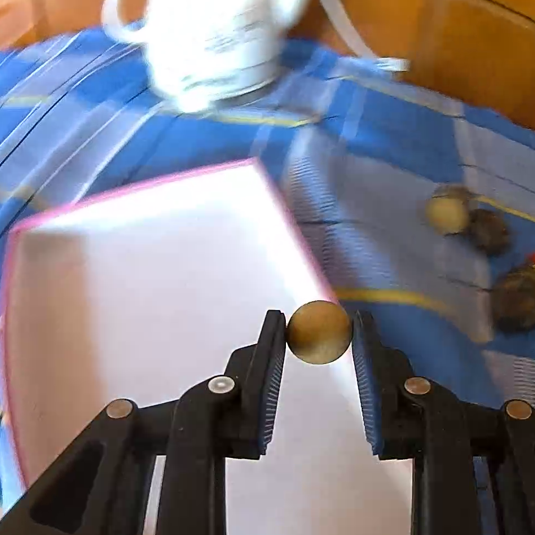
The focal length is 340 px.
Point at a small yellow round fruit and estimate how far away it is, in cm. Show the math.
Position in the image: (318, 330)
Opposite edges: (318, 301), (318, 364)
Span in the image = 364 − 301 = 63 px
Real span ≈ 2.3 cm
Depth = focal length × real span ÷ span in the image = 340 × 2.3 ÷ 63 = 12.4 cm
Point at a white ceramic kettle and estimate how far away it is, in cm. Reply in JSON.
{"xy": [210, 35], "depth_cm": 26.5}
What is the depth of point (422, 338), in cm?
17.6
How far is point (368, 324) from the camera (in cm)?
10.7
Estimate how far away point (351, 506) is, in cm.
12.9
